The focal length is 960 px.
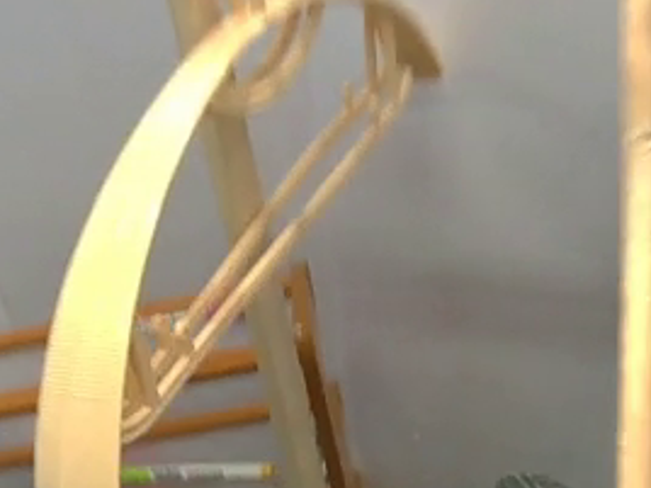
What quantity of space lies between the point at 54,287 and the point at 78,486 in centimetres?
67.3

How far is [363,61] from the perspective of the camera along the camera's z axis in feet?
2.27

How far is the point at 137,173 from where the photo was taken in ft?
1.20

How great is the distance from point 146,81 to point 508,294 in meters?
0.34

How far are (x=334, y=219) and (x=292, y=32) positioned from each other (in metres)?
0.30

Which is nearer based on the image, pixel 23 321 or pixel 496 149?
pixel 496 149

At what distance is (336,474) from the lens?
65.6 cm

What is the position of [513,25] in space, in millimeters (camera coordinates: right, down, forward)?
(118, -136, 636)

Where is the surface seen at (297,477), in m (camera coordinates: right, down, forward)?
(-0.017, 0.144, 0.580)

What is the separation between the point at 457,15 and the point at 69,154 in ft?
1.28

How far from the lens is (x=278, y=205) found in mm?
512

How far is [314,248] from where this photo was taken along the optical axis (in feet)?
2.58

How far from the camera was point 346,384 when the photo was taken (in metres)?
0.83

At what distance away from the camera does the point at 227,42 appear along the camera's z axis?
0.42 meters

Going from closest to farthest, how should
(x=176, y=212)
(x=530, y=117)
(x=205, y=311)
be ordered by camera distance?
(x=205, y=311) < (x=530, y=117) < (x=176, y=212)

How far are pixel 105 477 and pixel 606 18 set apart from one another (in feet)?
1.42

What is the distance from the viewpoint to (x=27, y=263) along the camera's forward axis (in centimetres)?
96.7

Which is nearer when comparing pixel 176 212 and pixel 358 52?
pixel 358 52

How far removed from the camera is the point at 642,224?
0.32 meters

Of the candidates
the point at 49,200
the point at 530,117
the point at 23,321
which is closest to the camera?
the point at 530,117

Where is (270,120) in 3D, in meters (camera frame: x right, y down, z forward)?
(-0.043, -0.093, 0.752)

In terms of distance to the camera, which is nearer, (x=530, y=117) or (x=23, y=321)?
(x=530, y=117)

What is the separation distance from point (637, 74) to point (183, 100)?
169 mm
